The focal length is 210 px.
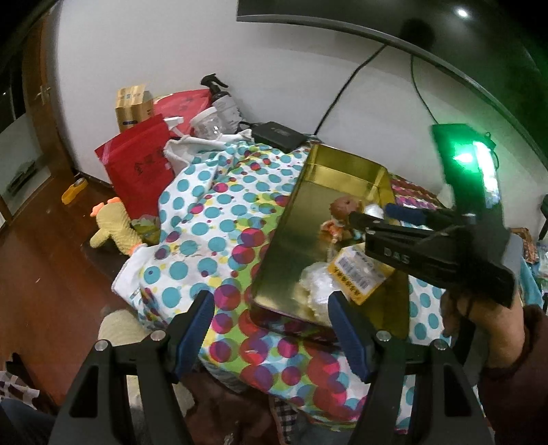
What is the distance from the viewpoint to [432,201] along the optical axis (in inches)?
15.89

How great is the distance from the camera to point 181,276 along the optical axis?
0.225 metres

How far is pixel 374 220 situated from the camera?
18.3 centimetres

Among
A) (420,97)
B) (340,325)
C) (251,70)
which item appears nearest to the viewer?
(340,325)

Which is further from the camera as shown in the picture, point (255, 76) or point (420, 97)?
point (255, 76)

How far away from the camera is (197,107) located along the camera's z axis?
17.22 inches

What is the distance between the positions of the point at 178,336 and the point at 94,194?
1.769m

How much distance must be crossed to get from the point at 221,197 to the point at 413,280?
0.321 metres

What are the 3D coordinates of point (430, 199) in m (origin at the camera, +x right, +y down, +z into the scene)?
(0.399, -0.092, 0.409)

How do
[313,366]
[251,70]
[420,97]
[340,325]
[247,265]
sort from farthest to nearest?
1. [251,70]
2. [420,97]
3. [247,265]
4. [313,366]
5. [340,325]

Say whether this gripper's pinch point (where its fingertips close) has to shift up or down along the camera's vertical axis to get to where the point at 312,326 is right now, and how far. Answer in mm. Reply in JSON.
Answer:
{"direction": "down", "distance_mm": 40}

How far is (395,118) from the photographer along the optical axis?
370 mm

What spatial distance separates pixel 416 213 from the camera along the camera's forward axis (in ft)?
0.598

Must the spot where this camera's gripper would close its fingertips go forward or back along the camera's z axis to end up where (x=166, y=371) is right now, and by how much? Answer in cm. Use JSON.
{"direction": "back", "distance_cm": 7.3}

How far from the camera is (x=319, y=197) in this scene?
343mm

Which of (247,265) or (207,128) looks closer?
(247,265)

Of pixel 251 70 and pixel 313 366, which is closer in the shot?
pixel 313 366

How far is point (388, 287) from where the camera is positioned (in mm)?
226

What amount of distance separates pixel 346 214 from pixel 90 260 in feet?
1.800

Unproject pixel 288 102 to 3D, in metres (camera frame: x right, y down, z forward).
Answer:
(0.046, -0.336, 0.450)

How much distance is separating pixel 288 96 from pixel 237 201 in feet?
1.090

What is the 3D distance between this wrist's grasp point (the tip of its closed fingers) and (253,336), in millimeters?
92

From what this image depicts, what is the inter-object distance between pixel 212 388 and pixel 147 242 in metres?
0.559

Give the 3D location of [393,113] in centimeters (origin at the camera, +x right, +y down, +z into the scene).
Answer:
(28.5, -28.2, 36.3)

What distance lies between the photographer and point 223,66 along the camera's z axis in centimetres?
42.1

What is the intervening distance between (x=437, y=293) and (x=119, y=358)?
36.6cm

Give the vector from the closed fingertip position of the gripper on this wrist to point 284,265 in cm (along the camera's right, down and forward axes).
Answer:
(1.7, 0.0, 11.6)
